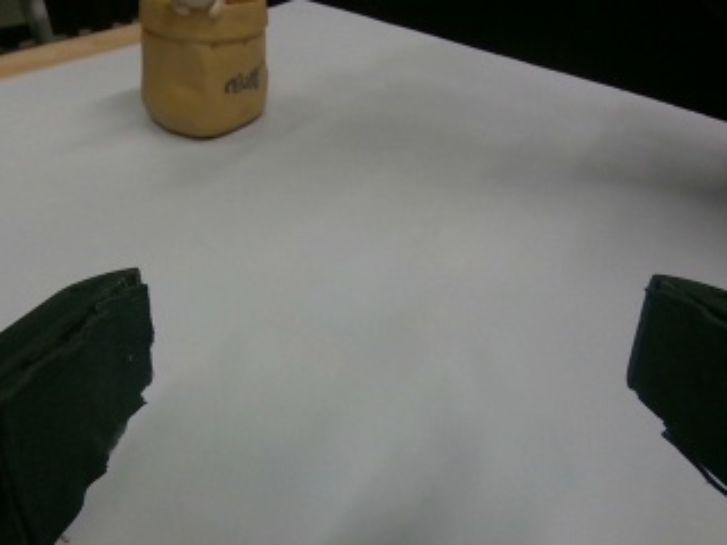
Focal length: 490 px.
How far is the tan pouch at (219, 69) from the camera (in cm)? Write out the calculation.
Actual size ~ 7.5 cm
Edge pixels: (144, 69), (266, 69)
Size in the image = 266 - 144 = 122 px
Depth = focal length * actual size / size in the image = 490 * 7.5 / 122 = 30.1 cm
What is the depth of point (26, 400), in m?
0.06
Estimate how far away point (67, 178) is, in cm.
27.0
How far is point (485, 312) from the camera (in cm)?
22.6
